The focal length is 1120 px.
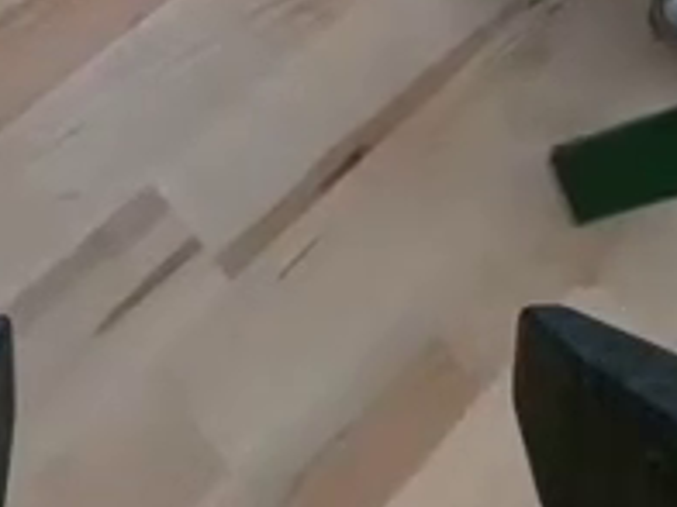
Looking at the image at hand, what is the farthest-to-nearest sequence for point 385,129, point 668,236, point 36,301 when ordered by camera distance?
point 668,236, point 385,129, point 36,301

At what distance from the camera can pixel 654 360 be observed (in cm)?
9.6

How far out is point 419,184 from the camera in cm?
41.5

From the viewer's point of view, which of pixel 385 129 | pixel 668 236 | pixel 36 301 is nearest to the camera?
pixel 36 301

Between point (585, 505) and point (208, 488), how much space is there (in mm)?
276

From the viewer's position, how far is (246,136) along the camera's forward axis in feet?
1.265

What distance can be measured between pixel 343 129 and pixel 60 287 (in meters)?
0.119

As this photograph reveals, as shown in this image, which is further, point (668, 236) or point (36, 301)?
point (668, 236)

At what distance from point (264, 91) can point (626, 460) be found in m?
0.313

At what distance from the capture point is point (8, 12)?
35.1cm

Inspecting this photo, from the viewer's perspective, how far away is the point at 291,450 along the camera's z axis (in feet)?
1.234

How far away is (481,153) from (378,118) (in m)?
0.044

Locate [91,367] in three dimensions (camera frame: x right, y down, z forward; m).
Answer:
(-0.078, 0.036, 0.348)

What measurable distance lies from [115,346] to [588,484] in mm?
271

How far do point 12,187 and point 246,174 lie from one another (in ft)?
0.269

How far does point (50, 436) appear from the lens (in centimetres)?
33.9

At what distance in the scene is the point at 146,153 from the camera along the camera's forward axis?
367 millimetres

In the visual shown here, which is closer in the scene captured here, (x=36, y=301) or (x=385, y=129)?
(x=36, y=301)

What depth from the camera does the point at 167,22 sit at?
37.7 centimetres

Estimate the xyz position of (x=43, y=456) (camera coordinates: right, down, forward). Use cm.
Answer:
(-9.1, 6.2, 33.7)

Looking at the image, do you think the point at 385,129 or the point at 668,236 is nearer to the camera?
the point at 385,129

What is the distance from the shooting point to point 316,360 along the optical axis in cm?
38.5

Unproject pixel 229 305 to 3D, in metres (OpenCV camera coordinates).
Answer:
(-0.037, 0.017, 0.373)
